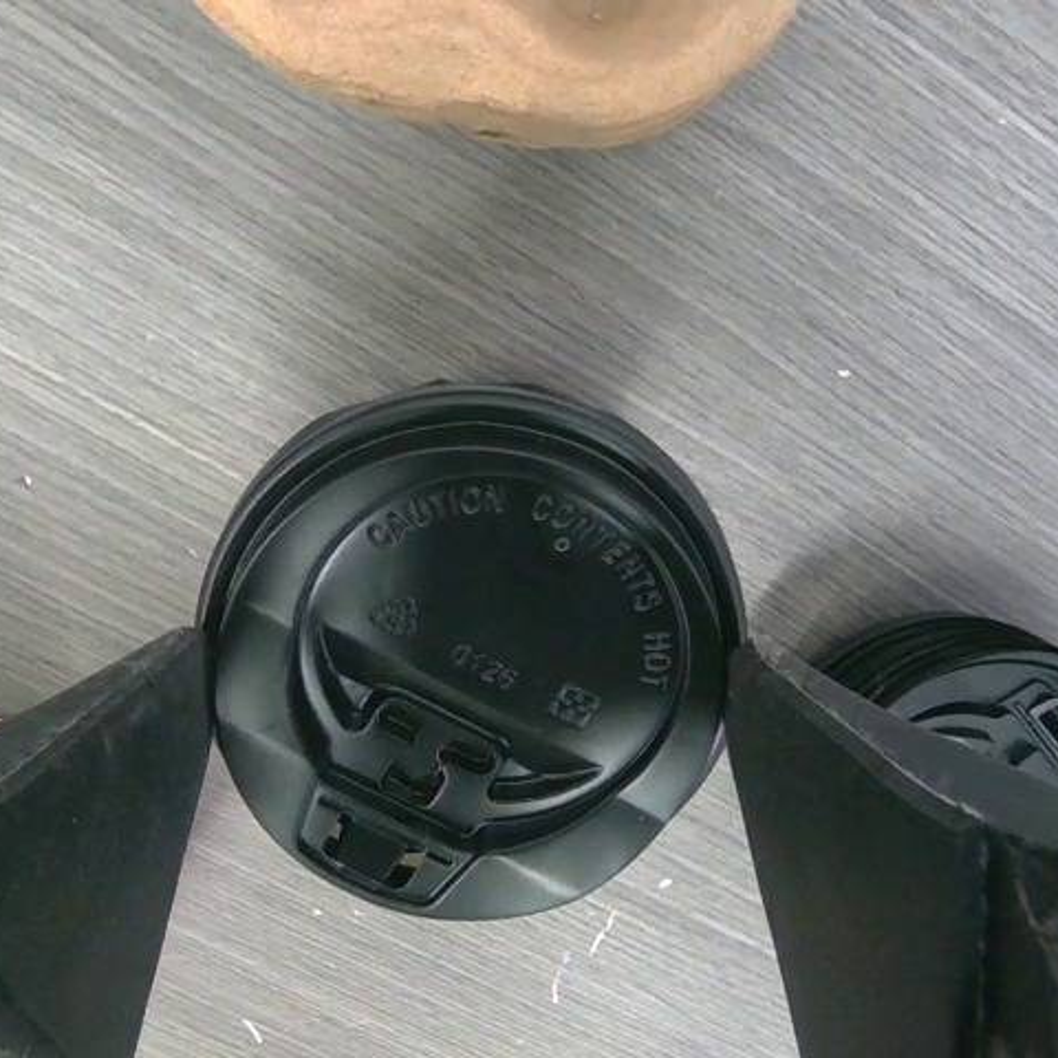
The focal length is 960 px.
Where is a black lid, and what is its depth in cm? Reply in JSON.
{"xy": [472, 607], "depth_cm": 14.0}
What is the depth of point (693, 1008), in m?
0.29
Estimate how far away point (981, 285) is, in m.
0.23
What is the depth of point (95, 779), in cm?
10.5
